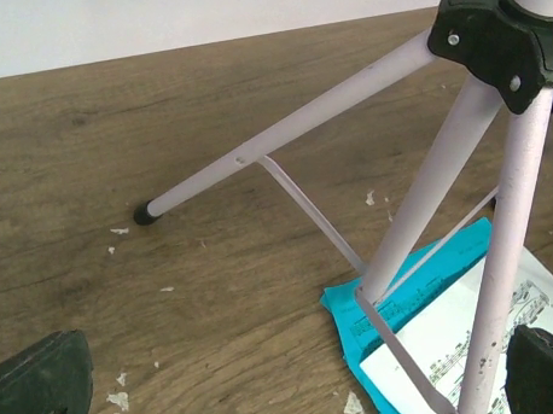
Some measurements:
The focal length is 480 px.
The thin metal rod near <413, 54> sits 153 mm from the gripper's fingertips.
